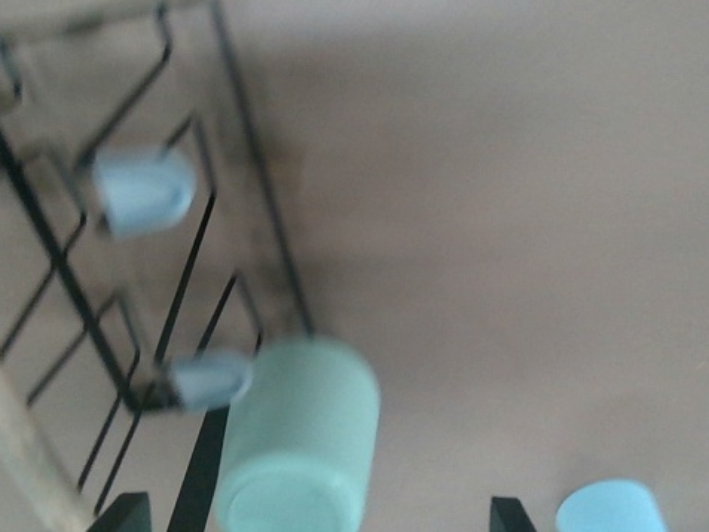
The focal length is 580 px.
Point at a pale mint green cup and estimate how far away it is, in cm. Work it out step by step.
Pixel: (302, 430)
Edges: (225, 441), (371, 464)
Size in the image = √((371 - 225)² + (464 - 441)²) = 148 px
Physical size ≈ 6.7 cm
Distance from the camera = focal length · physical size / size in the image = 580 · 6.7 / 148 = 26.3 cm
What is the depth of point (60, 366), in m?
0.359
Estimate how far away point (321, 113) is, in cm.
29.3
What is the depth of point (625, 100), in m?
0.292
